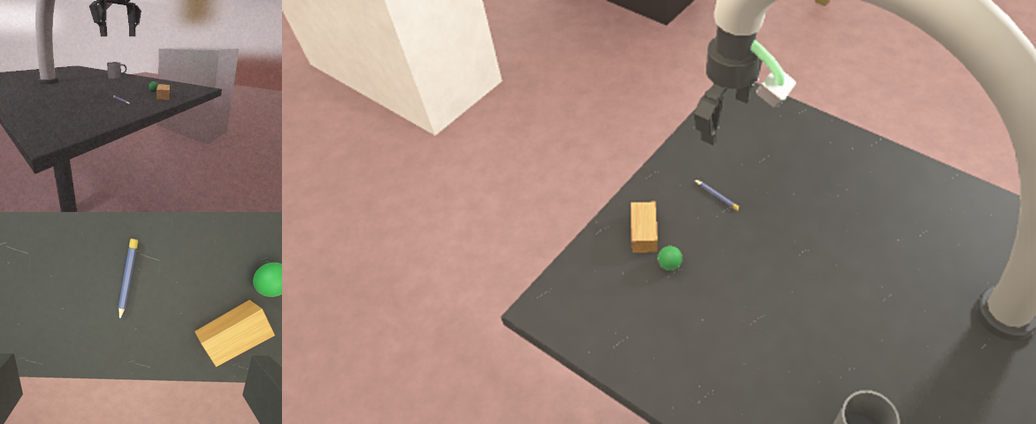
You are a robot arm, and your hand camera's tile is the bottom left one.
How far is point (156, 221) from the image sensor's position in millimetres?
262

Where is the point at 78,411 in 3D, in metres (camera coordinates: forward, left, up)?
(1.467, 0.395, -0.585)

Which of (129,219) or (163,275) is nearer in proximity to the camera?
(129,219)

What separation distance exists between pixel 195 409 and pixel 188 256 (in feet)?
4.63

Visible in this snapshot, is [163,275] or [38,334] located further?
[38,334]

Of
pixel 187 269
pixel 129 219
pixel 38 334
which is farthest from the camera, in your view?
pixel 38 334

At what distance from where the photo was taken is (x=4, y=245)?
0.27 metres

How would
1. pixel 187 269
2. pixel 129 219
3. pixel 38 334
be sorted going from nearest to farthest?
1. pixel 129 219
2. pixel 187 269
3. pixel 38 334

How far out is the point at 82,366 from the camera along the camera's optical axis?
1.106 ft

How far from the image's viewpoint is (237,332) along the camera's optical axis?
0.28 metres

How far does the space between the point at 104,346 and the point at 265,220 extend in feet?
0.83

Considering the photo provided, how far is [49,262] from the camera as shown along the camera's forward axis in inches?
10.88

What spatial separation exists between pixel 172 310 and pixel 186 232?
0.317ft

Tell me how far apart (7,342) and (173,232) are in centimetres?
25.9

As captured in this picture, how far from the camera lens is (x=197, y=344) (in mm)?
329

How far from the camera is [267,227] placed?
268mm

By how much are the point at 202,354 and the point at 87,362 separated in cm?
16.5

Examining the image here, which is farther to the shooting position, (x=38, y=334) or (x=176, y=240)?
(x=38, y=334)

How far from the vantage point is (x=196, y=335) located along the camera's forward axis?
32.3 centimetres

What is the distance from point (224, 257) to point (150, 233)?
0.310 feet

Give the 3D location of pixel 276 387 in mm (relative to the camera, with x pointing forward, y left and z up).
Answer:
(83, -48, -25)

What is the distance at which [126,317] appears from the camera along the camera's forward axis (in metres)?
0.31

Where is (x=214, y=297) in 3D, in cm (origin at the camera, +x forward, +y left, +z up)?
(30.1, -9.6, 2.6)
